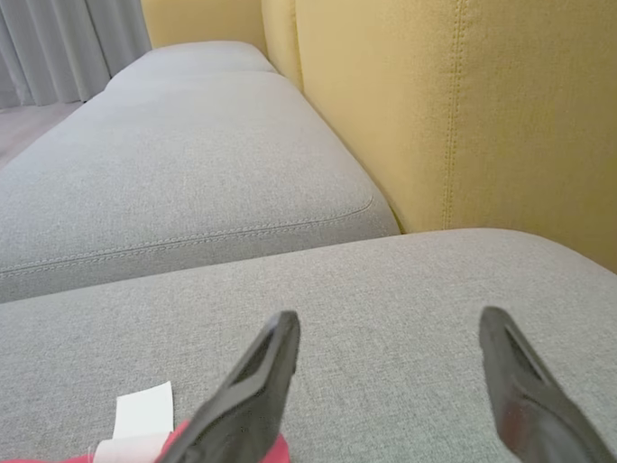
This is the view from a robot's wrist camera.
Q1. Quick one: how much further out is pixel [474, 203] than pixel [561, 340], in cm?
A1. 24.8 cm

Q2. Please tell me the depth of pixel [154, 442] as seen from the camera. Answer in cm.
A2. 18.7 cm

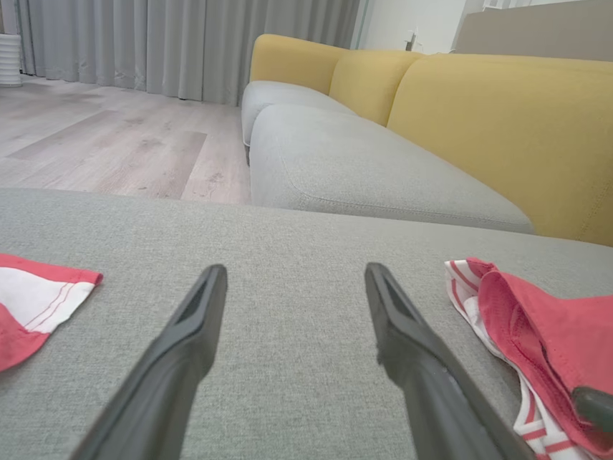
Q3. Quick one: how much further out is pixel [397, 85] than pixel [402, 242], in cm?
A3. 126.5 cm

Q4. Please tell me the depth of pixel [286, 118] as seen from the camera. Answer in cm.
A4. 117.8 cm

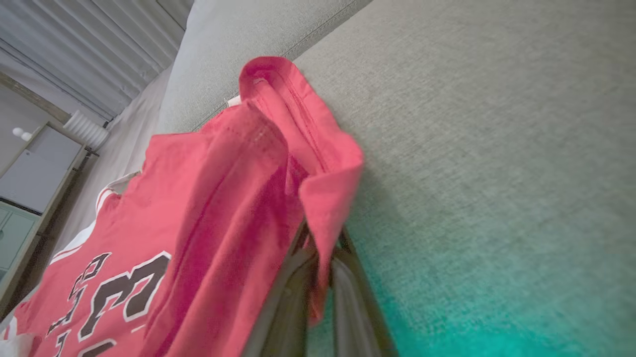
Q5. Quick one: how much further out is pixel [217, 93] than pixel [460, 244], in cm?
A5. 32.8 cm

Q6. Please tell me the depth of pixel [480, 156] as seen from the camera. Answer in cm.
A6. 9.5 cm

